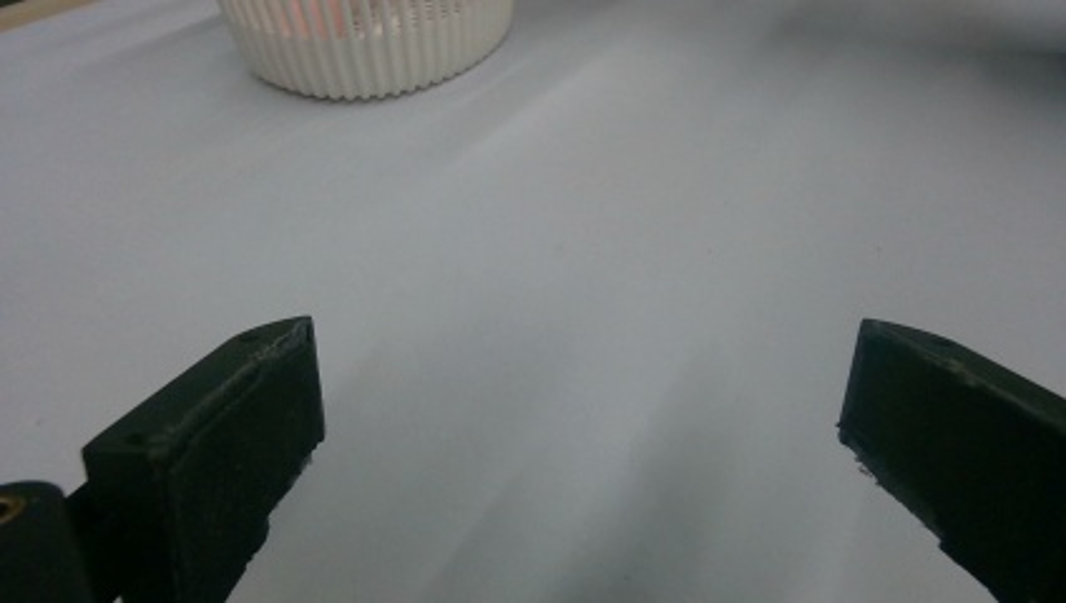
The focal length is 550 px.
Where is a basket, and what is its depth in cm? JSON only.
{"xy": [365, 48], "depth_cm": 23.4}
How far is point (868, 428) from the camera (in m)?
0.084
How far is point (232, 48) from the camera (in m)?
0.287
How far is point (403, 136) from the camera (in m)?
0.239
